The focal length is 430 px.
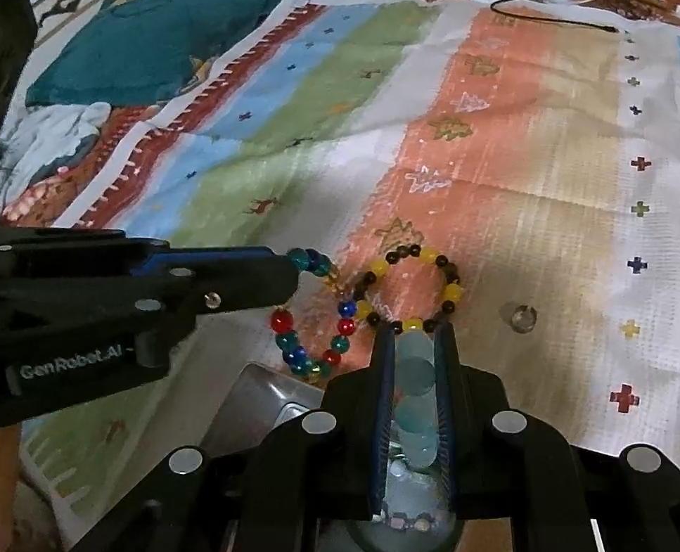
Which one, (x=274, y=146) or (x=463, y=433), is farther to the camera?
(x=274, y=146)

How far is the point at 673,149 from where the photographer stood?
12.41 inches

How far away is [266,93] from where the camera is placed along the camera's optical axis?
1.788 ft

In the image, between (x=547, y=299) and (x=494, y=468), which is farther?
(x=547, y=299)

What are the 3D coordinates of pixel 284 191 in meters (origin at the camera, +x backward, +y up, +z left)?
(-0.416, 0.081, 0.056)

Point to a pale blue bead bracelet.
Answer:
[419, 397]

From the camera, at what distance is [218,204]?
1.400 ft

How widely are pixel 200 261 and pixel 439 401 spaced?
8.7 centimetres

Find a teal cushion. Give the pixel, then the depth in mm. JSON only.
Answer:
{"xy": [176, 3], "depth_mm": 647}

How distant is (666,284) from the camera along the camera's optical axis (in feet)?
0.83

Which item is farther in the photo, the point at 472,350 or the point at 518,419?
the point at 472,350

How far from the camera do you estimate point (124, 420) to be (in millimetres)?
298

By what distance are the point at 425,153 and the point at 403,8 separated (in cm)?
38.9

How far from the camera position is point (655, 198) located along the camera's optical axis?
0.29 m

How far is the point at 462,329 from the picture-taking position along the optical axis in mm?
290

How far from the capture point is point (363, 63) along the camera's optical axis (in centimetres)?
52.8

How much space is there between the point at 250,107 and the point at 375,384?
0.52 meters

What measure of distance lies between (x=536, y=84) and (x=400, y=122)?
6.90 inches

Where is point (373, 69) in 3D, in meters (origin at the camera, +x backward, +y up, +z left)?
(-0.513, 0.265, -0.035)
